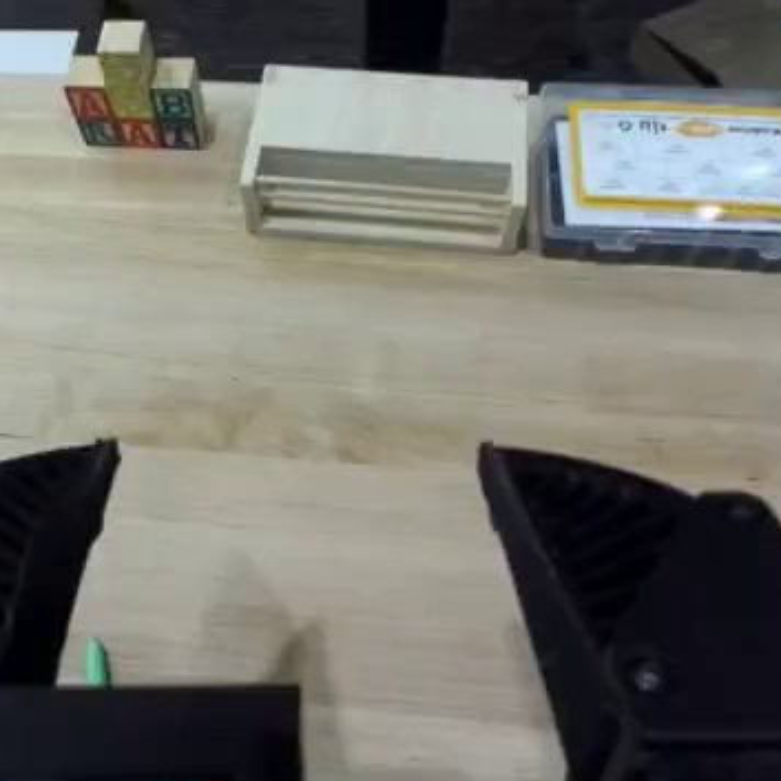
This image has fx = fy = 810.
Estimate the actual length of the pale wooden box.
18 cm

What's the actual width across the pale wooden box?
12 cm

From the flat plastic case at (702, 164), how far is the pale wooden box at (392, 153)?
21 cm

